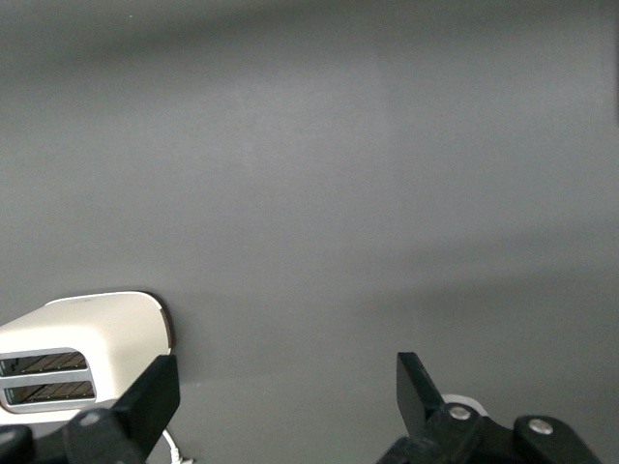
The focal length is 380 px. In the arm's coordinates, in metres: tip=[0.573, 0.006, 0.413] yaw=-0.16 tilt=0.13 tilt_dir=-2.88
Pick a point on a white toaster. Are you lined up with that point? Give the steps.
White toaster: at (88, 333)
Spot straight below the gripper: (338, 237)
Gap right in the image ≈ -0.316 m
Gap up in the image ≈ -0.103 m
Image right, in the arm's axes = (cos(yaw), sin(yaw)) = (cos(-0.16), sin(-0.16)) = (0.987, -0.159)
Image up, in the arm's axes = (-sin(yaw), cos(yaw)) = (0.159, 0.987)
Move = gap right × image right + gap up × image up = -0.316 × (0.987, -0.159) + (-0.103) × (0.159, 0.987) = (-0.328, -0.051) m
New position = tip + move = (0.573, 0.006) + (-0.328, -0.051) = (0.245, -0.045) m
Length of the move = √((-0.328)² + (-0.051)²) = 0.332 m
Lined up (within 0.02 m)? 0.332 ≥ 0.02, so no
